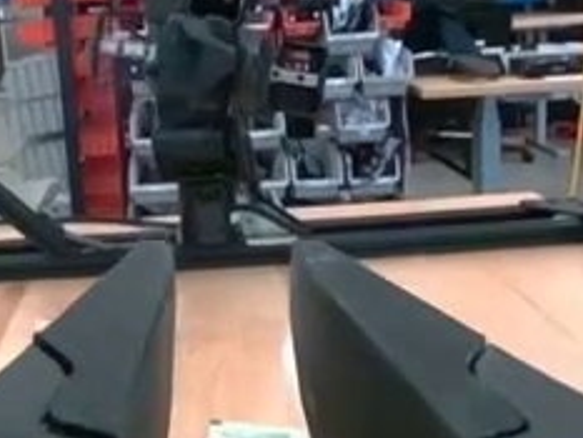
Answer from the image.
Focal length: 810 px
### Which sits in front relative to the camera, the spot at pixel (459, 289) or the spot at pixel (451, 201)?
The spot at pixel (459, 289)

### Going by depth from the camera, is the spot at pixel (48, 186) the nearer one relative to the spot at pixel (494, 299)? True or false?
False

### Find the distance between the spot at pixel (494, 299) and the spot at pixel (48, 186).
About 212 centimeters

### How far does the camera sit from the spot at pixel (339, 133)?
About 228 centimeters

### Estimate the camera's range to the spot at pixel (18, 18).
About 242 centimeters

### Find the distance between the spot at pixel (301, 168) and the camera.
About 227 centimeters

